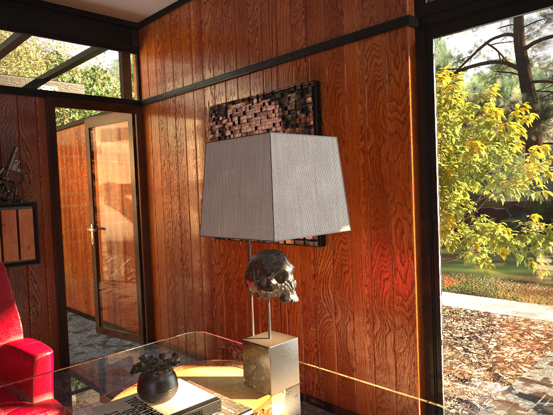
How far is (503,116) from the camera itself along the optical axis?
1.96 meters

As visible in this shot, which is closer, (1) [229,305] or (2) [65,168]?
(1) [229,305]

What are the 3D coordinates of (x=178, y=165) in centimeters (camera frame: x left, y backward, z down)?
(72, -352, -31)

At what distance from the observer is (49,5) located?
3.32 meters

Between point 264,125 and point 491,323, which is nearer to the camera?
point 491,323

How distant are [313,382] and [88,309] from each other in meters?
3.95

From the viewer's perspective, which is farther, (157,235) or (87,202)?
(87,202)

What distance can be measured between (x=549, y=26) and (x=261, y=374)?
1651 millimetres

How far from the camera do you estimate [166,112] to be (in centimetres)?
359

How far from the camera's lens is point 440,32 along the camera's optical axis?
83.5 inches

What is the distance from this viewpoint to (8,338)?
2.01 m

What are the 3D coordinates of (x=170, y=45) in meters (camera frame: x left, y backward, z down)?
(0.77, -3.50, -1.18)

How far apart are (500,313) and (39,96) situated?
3.12 meters

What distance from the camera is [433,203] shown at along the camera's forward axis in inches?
86.1

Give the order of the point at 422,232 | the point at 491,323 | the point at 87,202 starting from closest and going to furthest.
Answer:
the point at 491,323, the point at 422,232, the point at 87,202

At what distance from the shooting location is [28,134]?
3.24 meters

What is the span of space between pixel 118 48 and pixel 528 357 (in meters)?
3.40

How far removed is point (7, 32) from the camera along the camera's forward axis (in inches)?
125

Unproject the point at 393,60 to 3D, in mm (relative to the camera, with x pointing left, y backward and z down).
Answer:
(-539, -2209, -679)

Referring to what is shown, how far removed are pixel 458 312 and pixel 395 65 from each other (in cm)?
115

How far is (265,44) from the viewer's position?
280 cm

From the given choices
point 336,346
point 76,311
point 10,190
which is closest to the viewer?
point 336,346

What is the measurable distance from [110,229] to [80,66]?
1.36 meters
